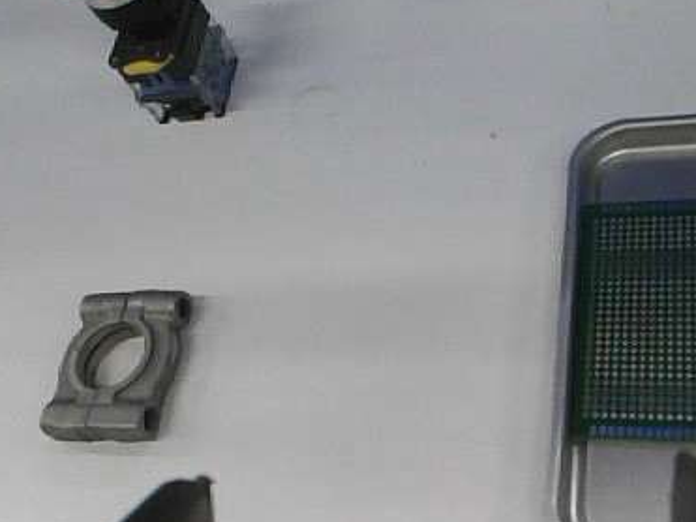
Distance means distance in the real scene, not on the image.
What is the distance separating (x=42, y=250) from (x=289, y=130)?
0.107 m

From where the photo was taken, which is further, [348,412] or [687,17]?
[687,17]

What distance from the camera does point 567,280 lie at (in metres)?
0.277

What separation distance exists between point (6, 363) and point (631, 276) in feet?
0.730

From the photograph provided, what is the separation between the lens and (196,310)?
0.329 m

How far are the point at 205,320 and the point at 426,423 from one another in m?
0.093

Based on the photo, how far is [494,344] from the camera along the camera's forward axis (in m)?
0.283

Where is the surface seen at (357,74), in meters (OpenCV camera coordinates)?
(0.004, -0.073, 0.367)

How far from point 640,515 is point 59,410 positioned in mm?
186

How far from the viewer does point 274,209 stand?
343 mm

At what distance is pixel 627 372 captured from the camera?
0.260 metres

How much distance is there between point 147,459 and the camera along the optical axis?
0.303m

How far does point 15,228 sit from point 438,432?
0.204 m

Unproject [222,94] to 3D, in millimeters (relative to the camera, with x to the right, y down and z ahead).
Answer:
(-50, -67, 380)

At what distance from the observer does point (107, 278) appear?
352 millimetres

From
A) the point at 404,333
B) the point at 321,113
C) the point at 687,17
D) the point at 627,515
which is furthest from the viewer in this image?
the point at 321,113

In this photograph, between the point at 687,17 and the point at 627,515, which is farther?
the point at 687,17

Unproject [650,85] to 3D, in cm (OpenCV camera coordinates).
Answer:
(10.5, -6.1, 31.6)

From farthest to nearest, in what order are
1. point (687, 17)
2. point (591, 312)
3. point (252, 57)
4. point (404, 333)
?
point (252, 57), point (687, 17), point (404, 333), point (591, 312)

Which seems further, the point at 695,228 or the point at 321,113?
the point at 321,113

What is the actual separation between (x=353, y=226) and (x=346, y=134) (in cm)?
4.4

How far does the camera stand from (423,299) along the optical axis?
0.986 feet

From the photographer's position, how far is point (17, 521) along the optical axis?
30.7 cm
